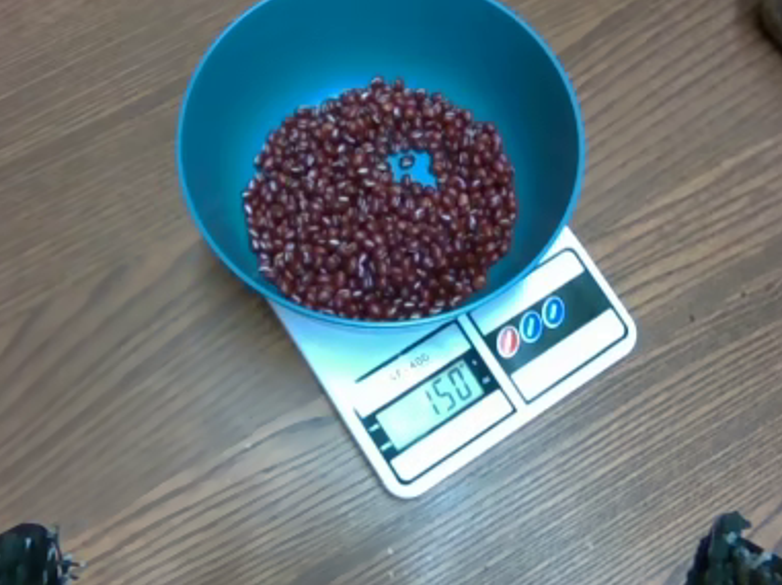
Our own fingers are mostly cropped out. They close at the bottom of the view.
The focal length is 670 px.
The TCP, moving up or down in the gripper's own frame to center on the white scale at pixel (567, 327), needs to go 7.7 cm down.
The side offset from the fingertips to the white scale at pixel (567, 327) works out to 9.3 cm to the right.
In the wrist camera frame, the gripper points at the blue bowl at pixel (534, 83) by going up.
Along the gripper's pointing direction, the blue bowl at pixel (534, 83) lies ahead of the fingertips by 24.9 cm.
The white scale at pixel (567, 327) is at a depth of 34.1 cm.
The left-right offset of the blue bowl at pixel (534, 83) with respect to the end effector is 6.7 cm to the right.
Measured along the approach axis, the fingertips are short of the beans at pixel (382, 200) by 24.7 cm.
